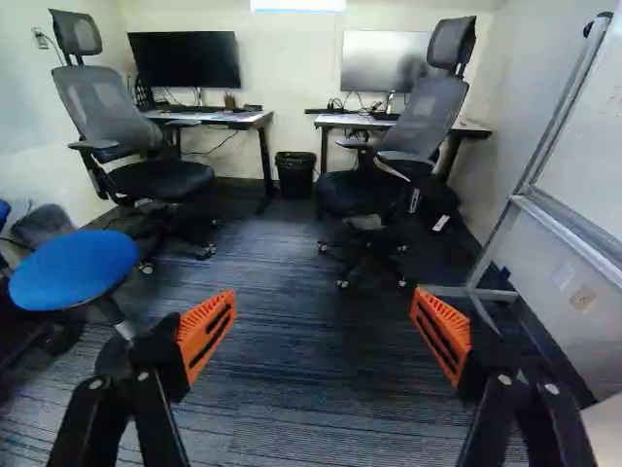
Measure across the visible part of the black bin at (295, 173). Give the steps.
True size ≈ 43.4 cm
Edge pixels: (295, 152), (295, 198)
Apparent size = 198 − 152 = 46 px
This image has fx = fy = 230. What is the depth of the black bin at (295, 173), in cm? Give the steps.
Depth = focal length × true size / apparent size = 230 × 43.4 / 46 = 217.0 cm
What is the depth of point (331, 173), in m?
1.399
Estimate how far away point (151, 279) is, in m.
1.370
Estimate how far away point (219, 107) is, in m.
2.058
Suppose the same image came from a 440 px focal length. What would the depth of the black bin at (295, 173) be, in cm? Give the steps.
Depth = focal length × true size / apparent size = 440 × 43.4 / 46 = 415.1 cm
